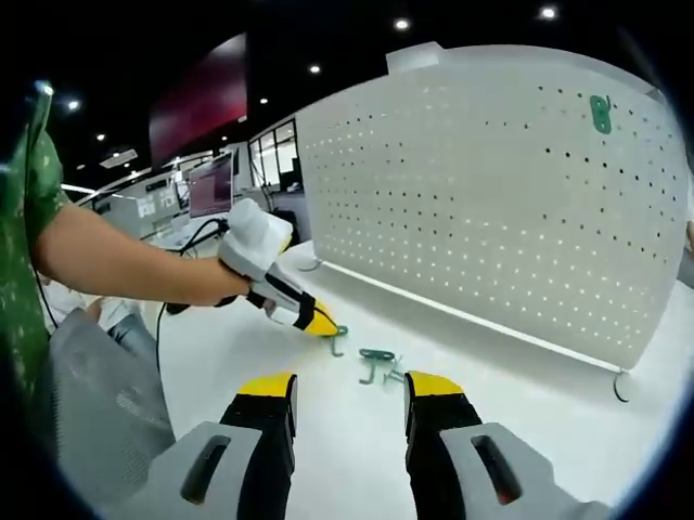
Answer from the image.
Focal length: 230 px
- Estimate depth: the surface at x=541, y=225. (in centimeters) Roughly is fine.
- 20 centimeters
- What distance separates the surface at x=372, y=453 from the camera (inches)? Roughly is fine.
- 6 inches
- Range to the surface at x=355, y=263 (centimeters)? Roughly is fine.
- 47 centimeters
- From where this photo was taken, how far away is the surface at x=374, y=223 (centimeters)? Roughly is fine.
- 39 centimeters
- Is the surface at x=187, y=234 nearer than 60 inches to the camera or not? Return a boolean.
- True
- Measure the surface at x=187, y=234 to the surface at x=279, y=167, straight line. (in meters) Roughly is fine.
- 5.07 meters
